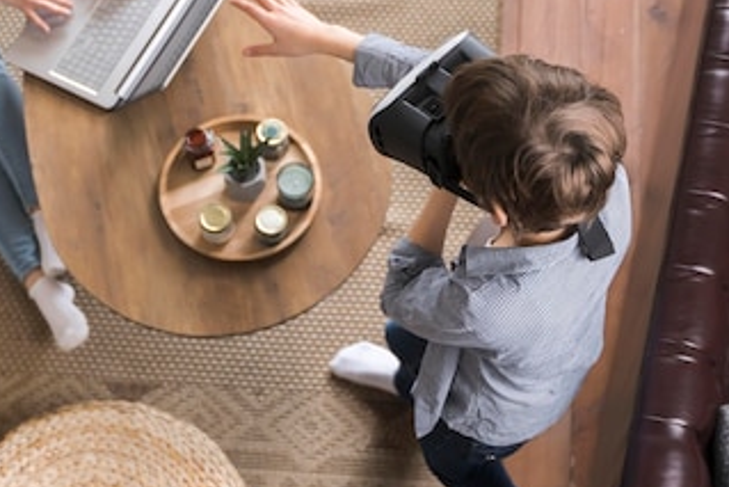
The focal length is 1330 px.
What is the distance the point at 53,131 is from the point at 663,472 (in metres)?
1.16

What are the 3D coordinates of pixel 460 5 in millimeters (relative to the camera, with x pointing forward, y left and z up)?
(3091, -223, 553)

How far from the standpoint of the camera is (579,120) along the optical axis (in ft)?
5.24

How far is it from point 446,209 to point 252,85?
0.57m

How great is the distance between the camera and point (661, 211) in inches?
90.5

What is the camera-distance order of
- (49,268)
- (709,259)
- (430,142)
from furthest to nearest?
1. (49,268)
2. (709,259)
3. (430,142)

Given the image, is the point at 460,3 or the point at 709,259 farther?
the point at 460,3

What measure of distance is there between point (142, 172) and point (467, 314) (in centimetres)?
78

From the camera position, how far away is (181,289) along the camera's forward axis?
2227 mm

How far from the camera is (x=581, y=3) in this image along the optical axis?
10.2ft

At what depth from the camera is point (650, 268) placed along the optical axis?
227cm

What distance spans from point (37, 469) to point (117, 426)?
0.16 m

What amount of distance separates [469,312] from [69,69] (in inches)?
37.7

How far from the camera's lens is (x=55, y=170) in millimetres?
2284

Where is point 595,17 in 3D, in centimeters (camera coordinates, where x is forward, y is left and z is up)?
(311, -53, 53)

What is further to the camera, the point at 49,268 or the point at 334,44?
the point at 49,268

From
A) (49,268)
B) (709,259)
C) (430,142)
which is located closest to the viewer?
(430,142)

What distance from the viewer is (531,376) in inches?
76.2

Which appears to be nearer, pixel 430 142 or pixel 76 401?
pixel 430 142

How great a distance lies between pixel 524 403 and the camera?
198 centimetres

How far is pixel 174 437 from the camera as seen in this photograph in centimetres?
242

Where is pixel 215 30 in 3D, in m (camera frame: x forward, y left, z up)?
(2.42, 0.27, 0.39)

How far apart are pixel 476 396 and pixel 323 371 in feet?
2.58
